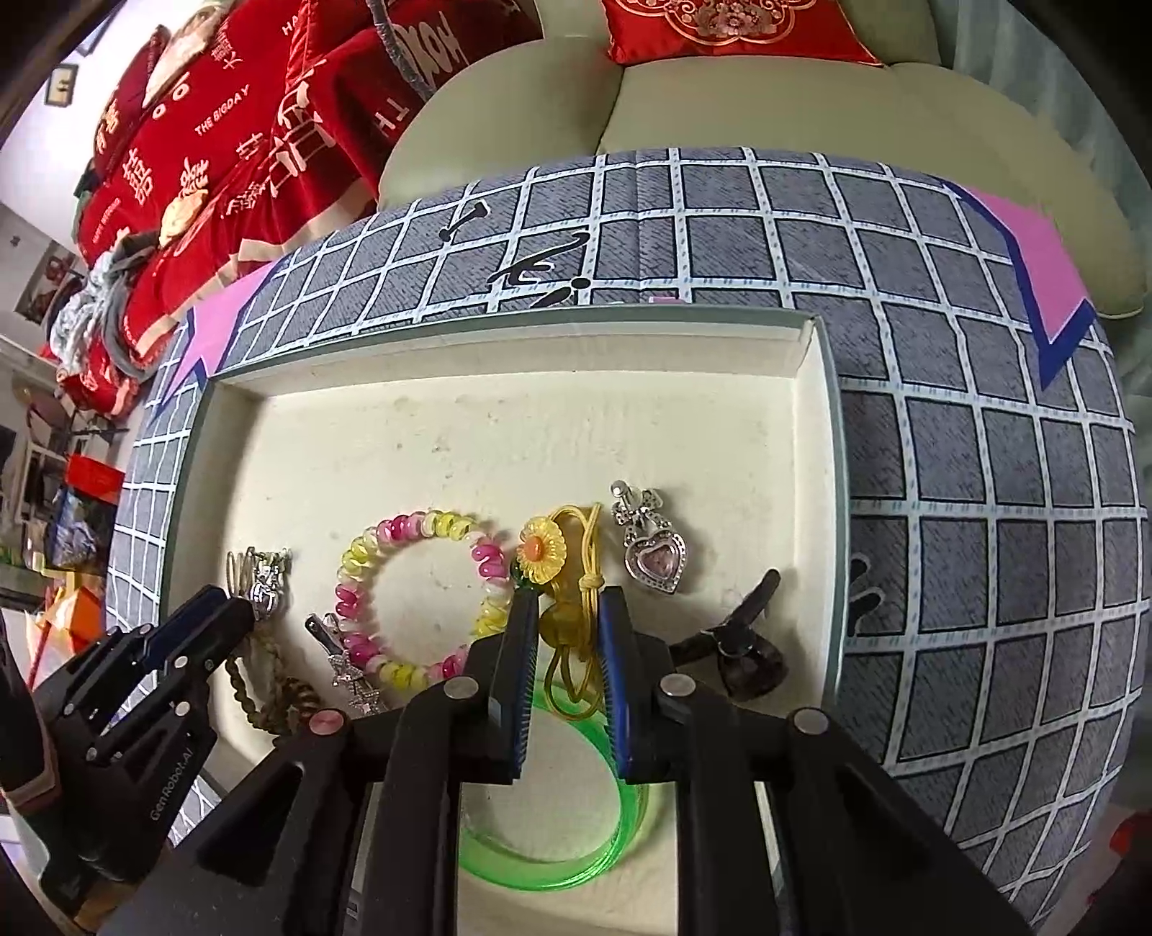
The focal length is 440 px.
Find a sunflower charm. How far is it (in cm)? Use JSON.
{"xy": [541, 551], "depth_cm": 12.3}
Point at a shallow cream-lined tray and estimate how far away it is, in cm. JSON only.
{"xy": [502, 420], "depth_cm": 15.6}
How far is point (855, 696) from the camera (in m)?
0.10
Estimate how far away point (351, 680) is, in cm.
13.9
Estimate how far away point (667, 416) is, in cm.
13.9
